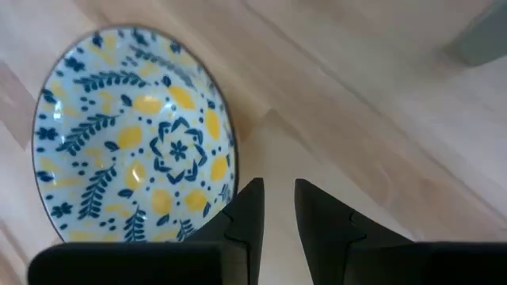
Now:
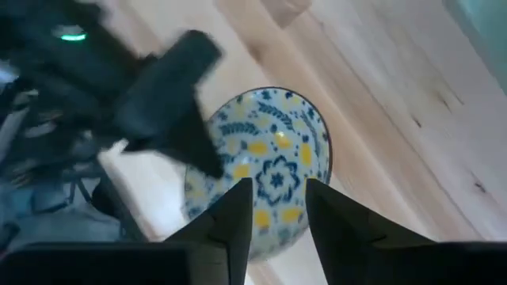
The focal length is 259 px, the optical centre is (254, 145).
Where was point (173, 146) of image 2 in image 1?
moved
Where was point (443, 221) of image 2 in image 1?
[260, 83]
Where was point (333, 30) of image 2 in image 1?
out of view
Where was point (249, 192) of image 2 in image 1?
on the gripper
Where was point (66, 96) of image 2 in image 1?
moved
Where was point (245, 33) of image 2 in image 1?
out of view
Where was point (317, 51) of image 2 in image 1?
out of view
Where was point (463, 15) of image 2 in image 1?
out of view
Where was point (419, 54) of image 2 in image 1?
out of view
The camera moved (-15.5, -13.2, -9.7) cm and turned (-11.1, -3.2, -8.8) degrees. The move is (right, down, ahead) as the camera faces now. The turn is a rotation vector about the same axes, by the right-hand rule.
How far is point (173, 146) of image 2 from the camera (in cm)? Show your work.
Match in image 1: it moved, so can't triangulate
Depth by eye ≈ 17.6 cm
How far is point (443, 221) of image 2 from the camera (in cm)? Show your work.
Match in image 1: (260, 83)
Lens distortion: small
Without the rotation = (260, 83) rotated by (11.1, 3.2, 8.8) degrees = (290, 29)
Parallax in y = 29 - 221 = -192 px
Pixels from centre = 29 - 145 = -116 px
Depth = (focal length · move down - pixels from centre · move ahead) / parallax = (259 · (-13.2) - (-116) · (-9.7)) / (-192) = (-3418.8 - 1125.2) / (-192) = -4544 / (-192) = 23.7 cm
